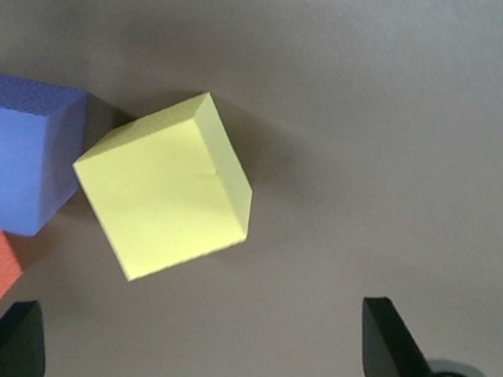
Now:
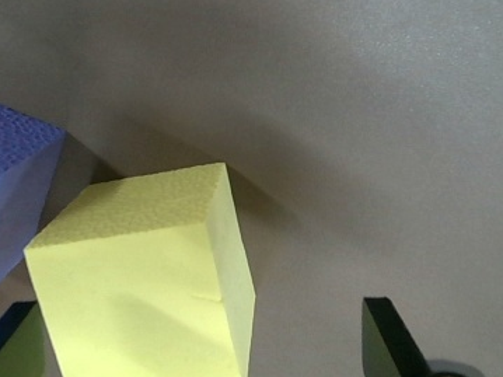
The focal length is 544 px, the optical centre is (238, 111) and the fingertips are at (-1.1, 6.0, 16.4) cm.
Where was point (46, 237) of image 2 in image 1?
[88, 154]
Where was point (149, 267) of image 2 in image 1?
[162, 158]
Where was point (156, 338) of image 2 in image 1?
[175, 210]
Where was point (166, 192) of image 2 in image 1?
[166, 115]
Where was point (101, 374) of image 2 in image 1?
[142, 244]
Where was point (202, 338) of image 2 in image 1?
[208, 204]
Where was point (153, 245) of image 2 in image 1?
[161, 142]
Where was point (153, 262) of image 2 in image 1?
[164, 154]
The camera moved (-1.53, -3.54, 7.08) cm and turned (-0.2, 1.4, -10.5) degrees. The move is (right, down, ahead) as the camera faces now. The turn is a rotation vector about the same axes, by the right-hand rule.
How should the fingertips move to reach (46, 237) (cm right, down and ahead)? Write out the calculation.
Same point in image 1: (88, 154)
Lens distortion: small
Corrected for the turn = (88, 154) rotated by (0.2, -1.4, 10.5) degrees = (68, 123)
Disparity in y = 123 − 237 = -114 px
Pixels from centre = 123 − 111 = 12 px
Depth = (focal length × move down − pixels from centre × move ahead) ÷ disparity = (544 × (-3.54) − 12 × 7.08) ÷ (-114) = (-1925.76 − 84.96) ÷ (-114) = -2010.72 ÷ (-114) = 17.6 cm
Right of the camera = (x − centre x) × depth ÷ focal length = (46 − 238) × 17.6 ÷ 544 = -6.2 cm
Down from the camera = (y − centre y) × depth ÷ focal length = (237 − 111) × 17.6 ÷ 544 = 4.1 cm
From the fingertips = (right, down, depth) − fingertips = (-6.2, 4.1, 17.6) − (-1.1, 6.0, 16.4) = (-5.1, -1.9, 1.2) cm
Between the fingers? no
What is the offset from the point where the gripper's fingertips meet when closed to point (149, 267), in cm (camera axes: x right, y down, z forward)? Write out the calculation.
Same point in image 1: (162, 158)
Lens distortion: small
Corrected for the turn = (162, 158) rotated by (0.2, -1.4, 10.5) degrees = (141, 140)
Disparity in y = 140 − 267 = -127 px
Pixels from centre = 140 − 111 = 29 px
Depth = (focal length × move down − pixels from centre × move ahead) ÷ disparity = (544 × (-3.54) − 29 × 7.08) ÷ (-127) = (-1925.76 − 205.32) ÷ (-127) = -2131.08 ÷ (-127) = 16.8 cm
Right of the camera = (x − centre x) × depth ÷ focal length = (149 − 238) × 16.8 ÷ 544 = -2.7 cm
Down from the camera = (y − centre y) × depth ÷ focal length = (267 − 111) × 16.8 ÷ 544 = 4.8 cm
From the fingertips = (right, down, depth) − fingertips = (-2.7, 4.8, 16.8) − (-1.1, 6.0, 16.4) = (-1.6, -1.2, 0.4) cm
Between the fingers? maybe
